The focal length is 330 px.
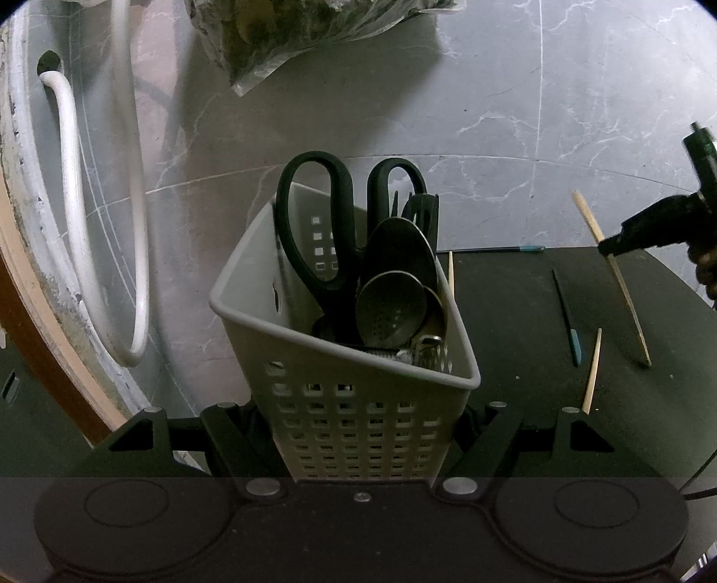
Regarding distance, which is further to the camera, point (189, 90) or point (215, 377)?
point (215, 377)

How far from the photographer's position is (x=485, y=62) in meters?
0.306

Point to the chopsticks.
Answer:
(622, 282)

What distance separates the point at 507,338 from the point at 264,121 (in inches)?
13.87

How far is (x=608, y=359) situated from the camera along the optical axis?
278 mm

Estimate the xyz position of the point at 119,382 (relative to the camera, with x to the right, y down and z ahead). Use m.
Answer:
(-0.355, 0.111, 0.391)

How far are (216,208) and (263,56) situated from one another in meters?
0.222

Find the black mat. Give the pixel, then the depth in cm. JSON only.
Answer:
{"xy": [515, 314], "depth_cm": 34.5}

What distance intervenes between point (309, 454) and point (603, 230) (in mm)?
597

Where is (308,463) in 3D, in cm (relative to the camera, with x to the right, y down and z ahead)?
(-2.1, 6.2, 12.2)

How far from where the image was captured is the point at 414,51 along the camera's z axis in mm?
296

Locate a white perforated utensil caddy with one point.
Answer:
(358,403)

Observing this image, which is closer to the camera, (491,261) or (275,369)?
(275,369)

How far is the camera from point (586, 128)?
35.9 cm

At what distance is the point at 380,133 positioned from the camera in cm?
35.5

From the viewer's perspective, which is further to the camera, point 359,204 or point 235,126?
point 359,204

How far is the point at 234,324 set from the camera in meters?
0.087

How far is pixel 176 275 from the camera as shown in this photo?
1.398 feet

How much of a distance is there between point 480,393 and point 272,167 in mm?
328

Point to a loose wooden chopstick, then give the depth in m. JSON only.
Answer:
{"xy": [592, 373], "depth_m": 0.261}

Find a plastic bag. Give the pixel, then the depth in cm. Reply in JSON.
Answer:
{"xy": [313, 35], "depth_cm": 19.2}

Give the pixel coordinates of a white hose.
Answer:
[72,215]

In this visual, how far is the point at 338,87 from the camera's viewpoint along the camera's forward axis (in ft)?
1.037
